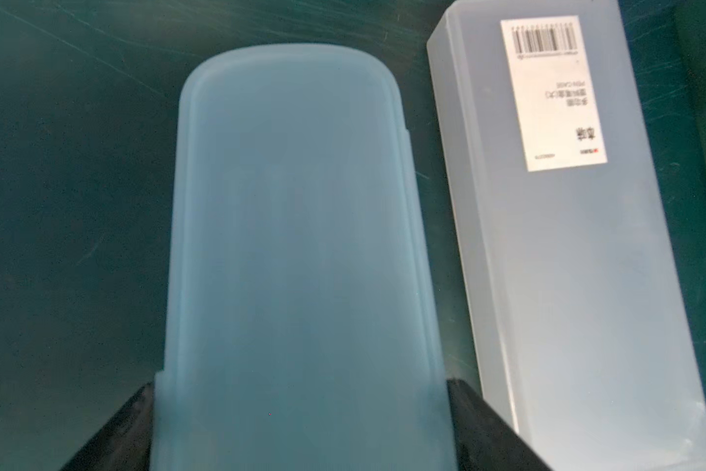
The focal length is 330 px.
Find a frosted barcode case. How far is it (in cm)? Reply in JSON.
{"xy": [588, 371], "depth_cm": 11.6}
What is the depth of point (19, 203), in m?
0.127
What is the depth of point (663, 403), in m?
0.118
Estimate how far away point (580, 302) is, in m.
0.118
